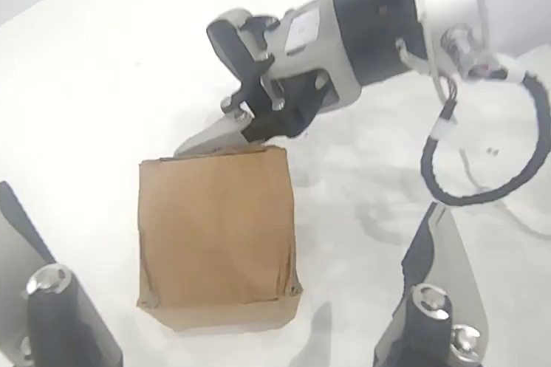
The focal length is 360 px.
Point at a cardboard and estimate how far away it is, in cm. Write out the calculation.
Location: (213, 219)
Edge pixels: (139, 240), (294, 236)
Apparent size = √((294 - 139)² + (240 - 236)²) = 155 px
Physical size ≈ 7.5 cm
Depth = focal length × physical size / apparent size = 360 × 7.5 / 155 = 17.4 cm
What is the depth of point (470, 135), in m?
0.293
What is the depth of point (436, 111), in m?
0.306
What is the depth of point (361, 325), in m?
0.226
